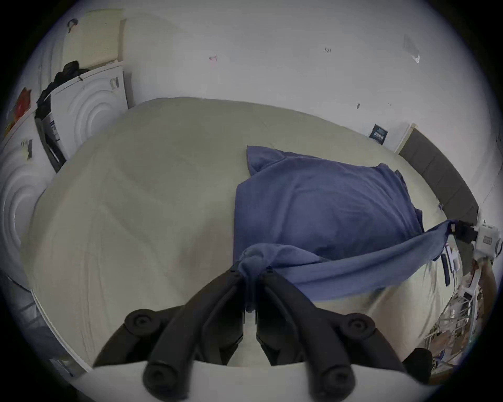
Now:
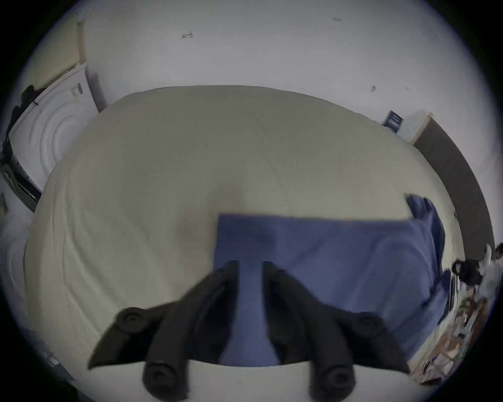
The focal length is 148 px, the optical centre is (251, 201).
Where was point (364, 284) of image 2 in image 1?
[338, 207]
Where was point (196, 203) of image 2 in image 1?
[228, 155]
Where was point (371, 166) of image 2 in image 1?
[345, 155]
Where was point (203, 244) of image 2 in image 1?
[233, 171]
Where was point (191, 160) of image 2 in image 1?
[223, 138]
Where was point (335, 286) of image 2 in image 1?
[315, 201]
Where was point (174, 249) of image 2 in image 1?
[215, 172]
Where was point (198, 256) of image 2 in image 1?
[230, 176]
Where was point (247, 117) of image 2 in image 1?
[256, 121]
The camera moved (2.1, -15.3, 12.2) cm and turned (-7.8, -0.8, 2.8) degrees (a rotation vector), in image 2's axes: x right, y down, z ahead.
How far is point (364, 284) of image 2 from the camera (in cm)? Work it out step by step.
Match in image 1: (338, 207)
Lens distortion: too large to triangulate
Estimated depth ≈ 15.1 cm
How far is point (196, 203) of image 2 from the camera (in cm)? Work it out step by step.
Match in image 1: (228, 155)
Lens distortion: small
Without the rotation = (228, 155) rotated by (7.8, 0.8, -2.8) degrees = (226, 133)
Shift in y = 133 - 203 = -70 px
Pixels from centre = 133 - 201 = -68 px
Depth = (focal length · move down - pixels from centre · move ahead) / shift = (148 · (-15.3) - (-68) · 12.2) / (-70) = (-2264.4 - (-829.6)) / (-70) = -1434.8 / (-70) = 20.5 cm
